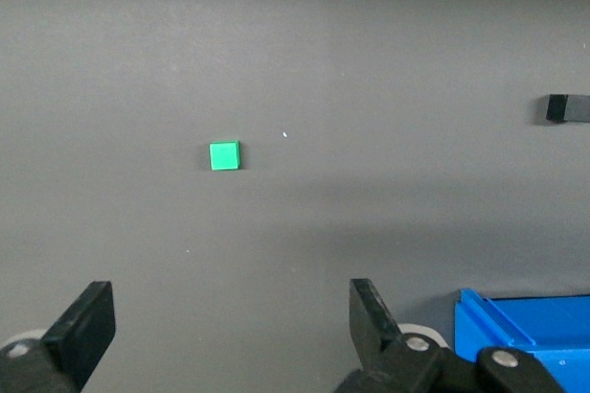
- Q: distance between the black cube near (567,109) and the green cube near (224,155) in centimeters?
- 46.5 cm
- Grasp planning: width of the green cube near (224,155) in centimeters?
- 4.3 cm
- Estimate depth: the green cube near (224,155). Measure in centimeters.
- 55.7 cm
